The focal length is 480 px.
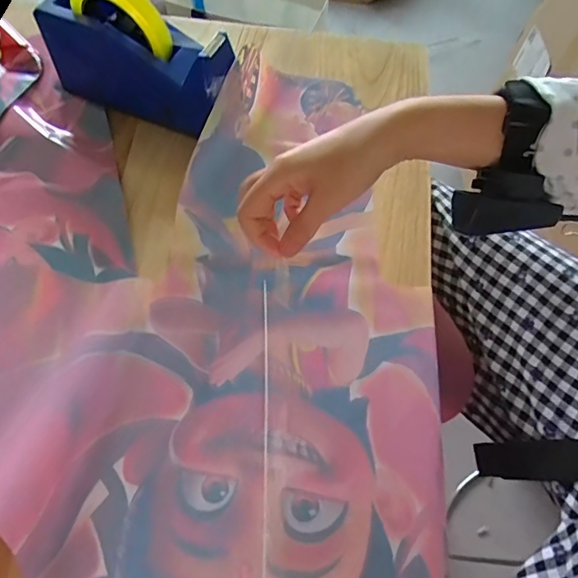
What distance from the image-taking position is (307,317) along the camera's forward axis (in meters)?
0.430

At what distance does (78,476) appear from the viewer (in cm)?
35.7

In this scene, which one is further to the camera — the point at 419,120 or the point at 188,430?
the point at 188,430

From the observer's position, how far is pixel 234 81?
0.507 meters

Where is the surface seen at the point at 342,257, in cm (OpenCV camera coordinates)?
(5.1, -3.1, 46.2)

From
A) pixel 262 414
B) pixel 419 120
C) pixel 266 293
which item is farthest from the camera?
pixel 266 293

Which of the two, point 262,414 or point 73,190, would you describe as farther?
point 73,190

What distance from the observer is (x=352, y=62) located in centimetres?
61.4

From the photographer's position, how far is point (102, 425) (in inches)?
14.84

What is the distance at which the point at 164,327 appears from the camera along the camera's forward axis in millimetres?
424

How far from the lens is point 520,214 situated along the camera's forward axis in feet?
1.102

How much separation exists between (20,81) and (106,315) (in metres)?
0.337

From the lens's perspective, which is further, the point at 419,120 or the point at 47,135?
the point at 47,135

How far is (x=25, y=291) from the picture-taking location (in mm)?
440

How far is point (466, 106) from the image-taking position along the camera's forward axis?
1.045ft

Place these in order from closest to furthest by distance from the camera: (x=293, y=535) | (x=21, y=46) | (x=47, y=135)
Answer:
(x=293, y=535) < (x=47, y=135) < (x=21, y=46)

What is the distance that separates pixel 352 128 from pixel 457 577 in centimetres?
74.4

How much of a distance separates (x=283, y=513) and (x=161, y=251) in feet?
0.829

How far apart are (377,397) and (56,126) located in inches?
17.62

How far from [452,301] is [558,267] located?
0.336ft

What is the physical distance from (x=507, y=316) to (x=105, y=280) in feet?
1.239

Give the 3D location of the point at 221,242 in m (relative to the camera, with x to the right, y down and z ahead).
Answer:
(-0.065, -0.045, 0.464)

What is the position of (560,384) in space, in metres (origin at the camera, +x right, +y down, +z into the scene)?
(0.234, 0.082, 0.420)
